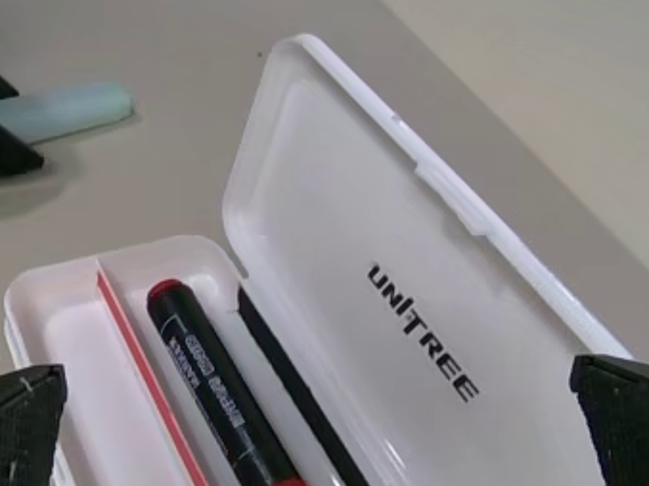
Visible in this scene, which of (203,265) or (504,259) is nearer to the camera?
(504,259)

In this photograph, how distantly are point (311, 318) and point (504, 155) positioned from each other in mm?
195

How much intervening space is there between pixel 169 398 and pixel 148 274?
0.06 metres

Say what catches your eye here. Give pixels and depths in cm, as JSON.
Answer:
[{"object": "red marker", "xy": [240, 425], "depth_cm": 23.2}]

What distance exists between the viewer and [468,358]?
21.0cm

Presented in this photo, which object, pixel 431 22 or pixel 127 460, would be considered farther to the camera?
pixel 431 22

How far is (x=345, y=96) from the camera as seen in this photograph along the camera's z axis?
241 mm

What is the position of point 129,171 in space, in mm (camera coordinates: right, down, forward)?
(-93, -34, 356)

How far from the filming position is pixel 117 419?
250mm

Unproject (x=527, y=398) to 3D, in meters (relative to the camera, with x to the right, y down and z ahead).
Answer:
(0.051, 0.040, 0.194)

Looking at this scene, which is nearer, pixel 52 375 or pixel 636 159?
pixel 52 375

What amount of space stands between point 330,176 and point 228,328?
0.237 feet

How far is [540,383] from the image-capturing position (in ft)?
0.62

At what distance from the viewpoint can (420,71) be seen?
476 mm

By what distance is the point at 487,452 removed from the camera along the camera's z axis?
0.21 meters

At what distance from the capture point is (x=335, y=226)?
252 millimetres

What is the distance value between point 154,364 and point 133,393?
1.4cm

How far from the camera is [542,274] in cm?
18.4
